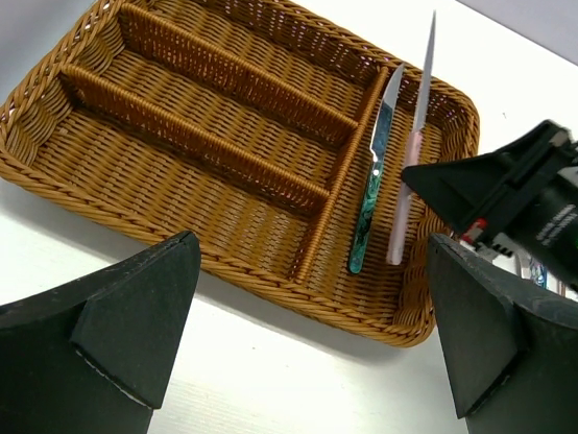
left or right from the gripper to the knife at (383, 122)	right
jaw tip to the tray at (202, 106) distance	318mm
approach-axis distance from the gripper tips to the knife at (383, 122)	255mm
